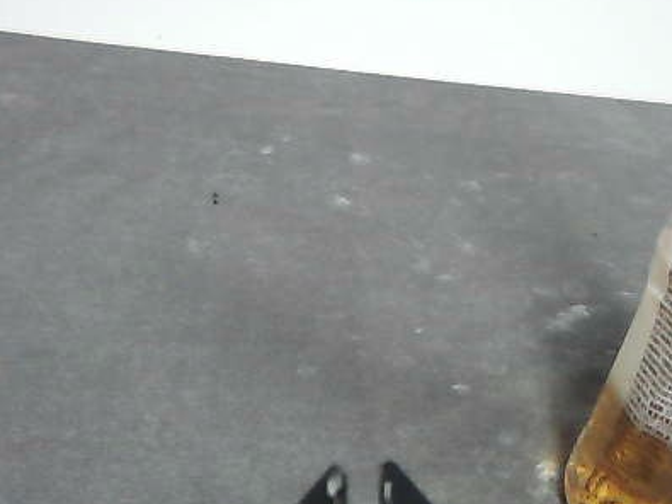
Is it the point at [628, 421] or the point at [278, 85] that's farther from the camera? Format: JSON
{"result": "point at [278, 85]"}
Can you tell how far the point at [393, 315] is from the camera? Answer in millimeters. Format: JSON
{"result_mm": 375}
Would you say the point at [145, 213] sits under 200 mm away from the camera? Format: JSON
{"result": false}
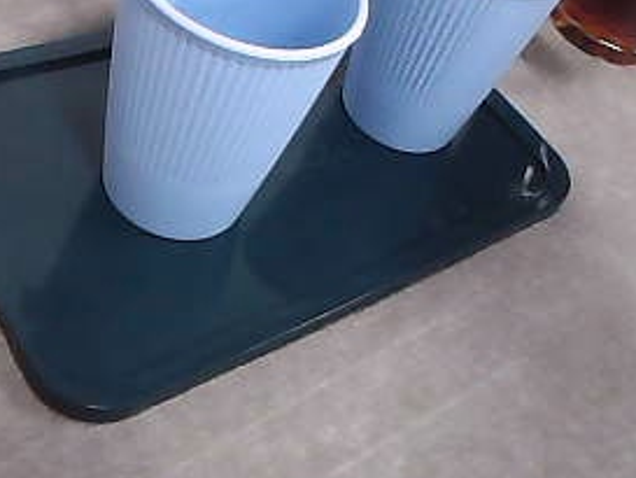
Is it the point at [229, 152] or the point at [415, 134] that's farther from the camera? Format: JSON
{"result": "point at [415, 134]"}
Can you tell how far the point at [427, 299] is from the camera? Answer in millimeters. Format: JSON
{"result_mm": 427}
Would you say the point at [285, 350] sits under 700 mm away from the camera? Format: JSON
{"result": true}
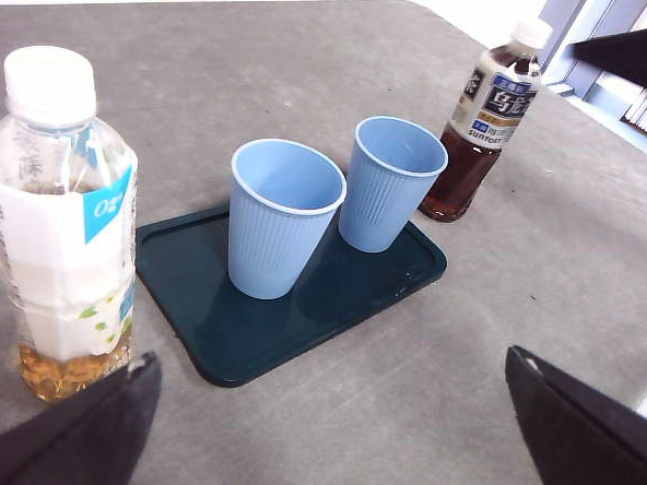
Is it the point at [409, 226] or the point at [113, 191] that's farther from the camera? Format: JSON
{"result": "point at [409, 226]"}
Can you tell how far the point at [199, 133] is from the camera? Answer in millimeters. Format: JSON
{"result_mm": 542}
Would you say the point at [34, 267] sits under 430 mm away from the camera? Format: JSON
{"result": true}
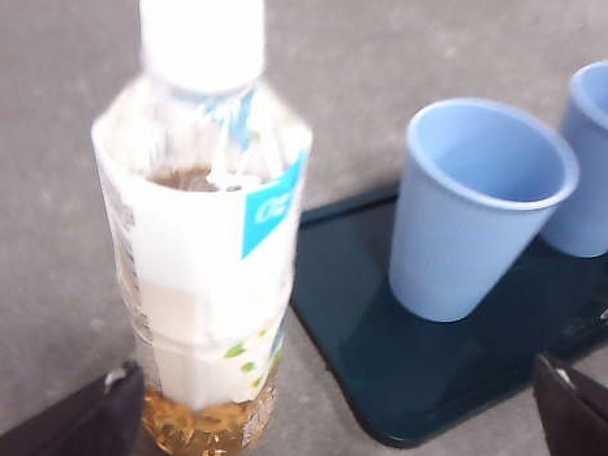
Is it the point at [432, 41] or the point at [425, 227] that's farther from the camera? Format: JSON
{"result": "point at [432, 41]"}
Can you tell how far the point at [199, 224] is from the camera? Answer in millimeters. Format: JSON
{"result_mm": 163}
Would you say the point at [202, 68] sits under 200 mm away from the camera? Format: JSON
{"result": true}
